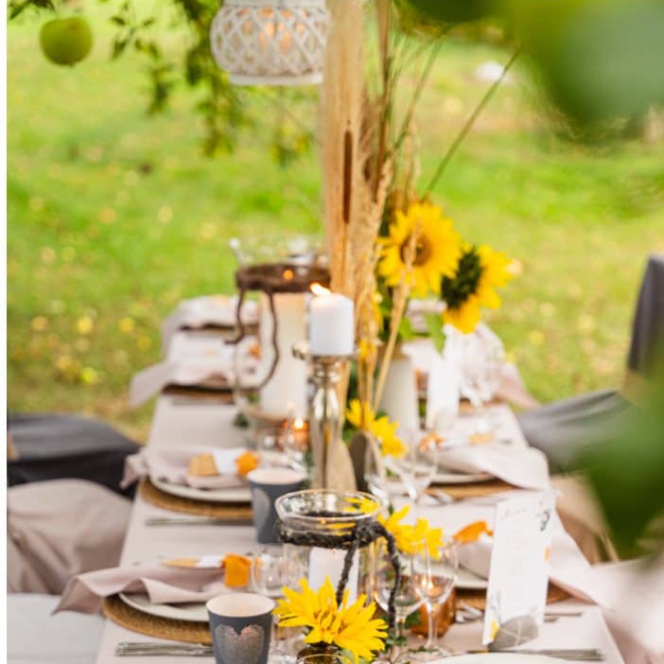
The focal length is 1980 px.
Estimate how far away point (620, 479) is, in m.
1.125
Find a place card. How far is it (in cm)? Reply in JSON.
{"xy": [519, 565], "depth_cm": 297.9}
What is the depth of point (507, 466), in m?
3.982
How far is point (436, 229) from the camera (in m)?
3.809
